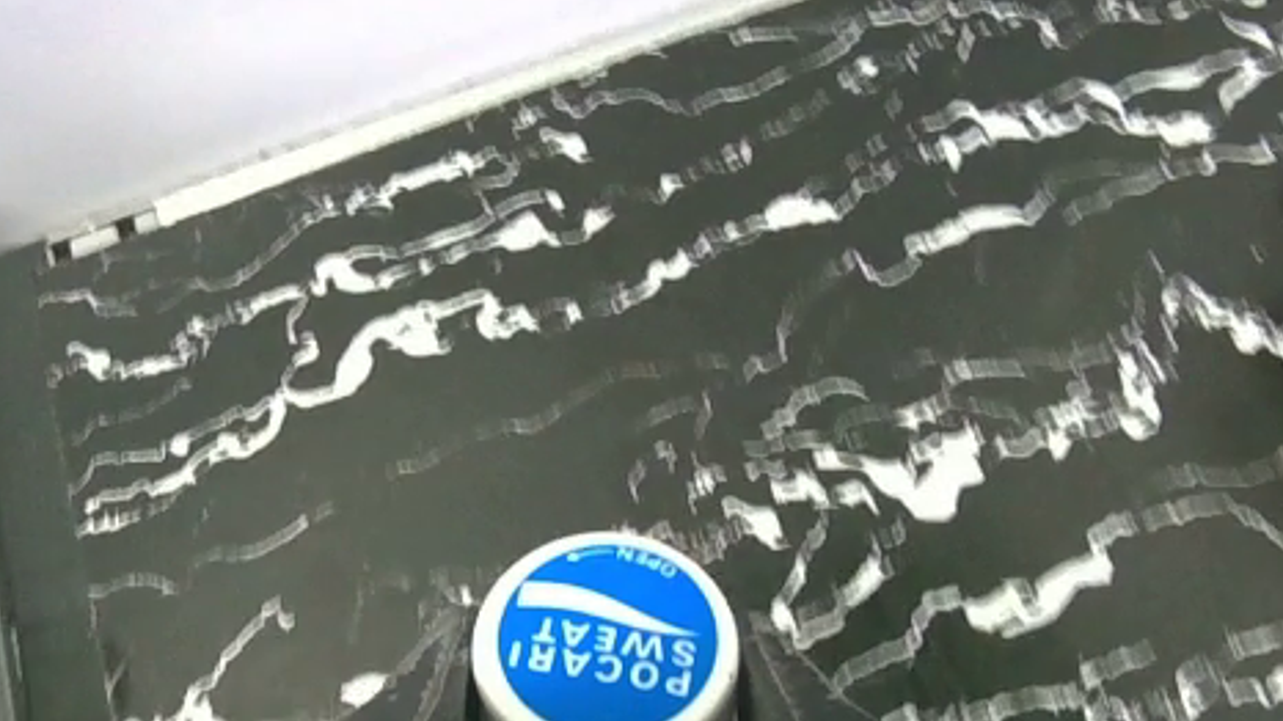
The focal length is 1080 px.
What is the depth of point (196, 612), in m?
0.375
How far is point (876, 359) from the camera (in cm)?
39.9
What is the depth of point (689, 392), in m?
0.399
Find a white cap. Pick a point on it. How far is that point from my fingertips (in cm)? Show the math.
Where the fingertips would meet: at (614, 636), depth: about 14.9 cm
White cap: at (607, 637), depth: about 11.5 cm
Ahead = object depth - fingertip depth = 11.5 - 14.9 = -3.4 cm
Right of the fingertips: about 0.0 cm
Down from the fingertips: about -0.4 cm
Straight-line distance = sqrt(ahead^2 + right^2 + down^2) = sqrt((-3.4)^2 + 0.0^2 + (-0.4)^2) = 3.4 cm
